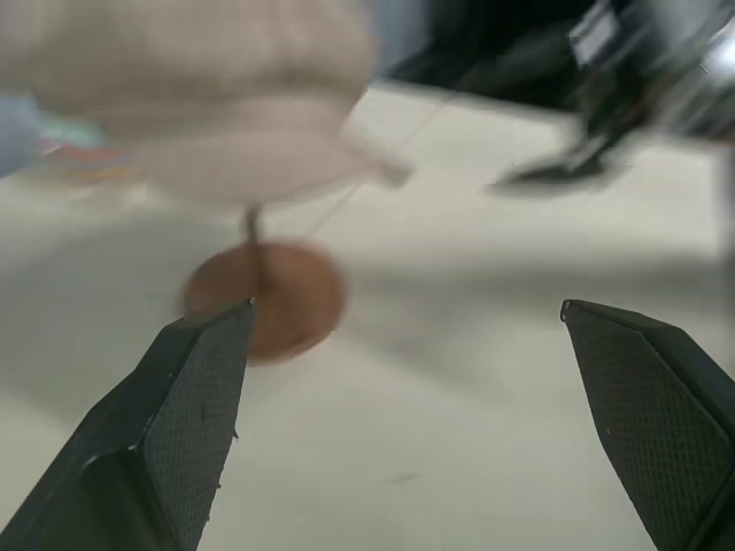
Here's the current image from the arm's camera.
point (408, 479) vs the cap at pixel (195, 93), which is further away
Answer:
My answer is point (408, 479).
